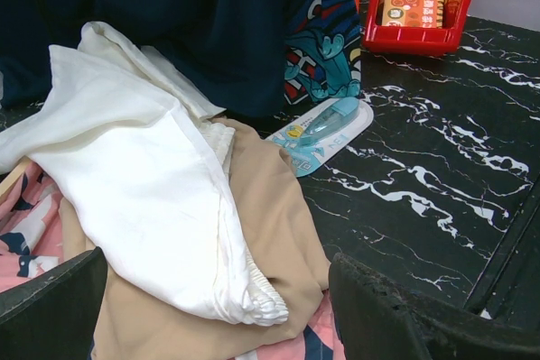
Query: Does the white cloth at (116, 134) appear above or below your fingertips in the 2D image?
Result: above
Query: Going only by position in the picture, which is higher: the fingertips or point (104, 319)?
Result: the fingertips
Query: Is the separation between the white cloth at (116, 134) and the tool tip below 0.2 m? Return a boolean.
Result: false
